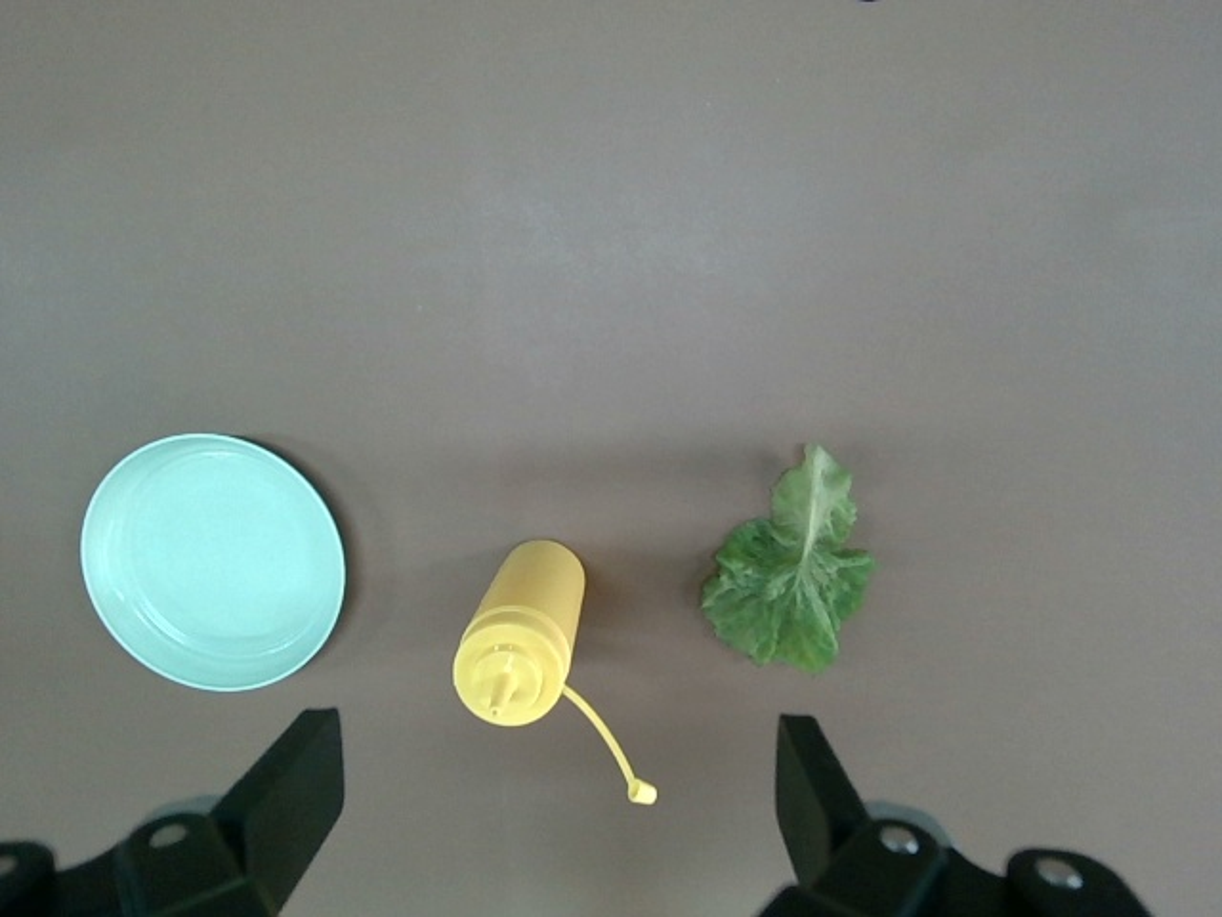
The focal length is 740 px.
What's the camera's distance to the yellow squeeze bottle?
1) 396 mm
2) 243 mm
1
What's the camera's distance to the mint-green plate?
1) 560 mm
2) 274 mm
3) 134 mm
1
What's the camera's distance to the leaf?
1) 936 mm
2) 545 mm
2
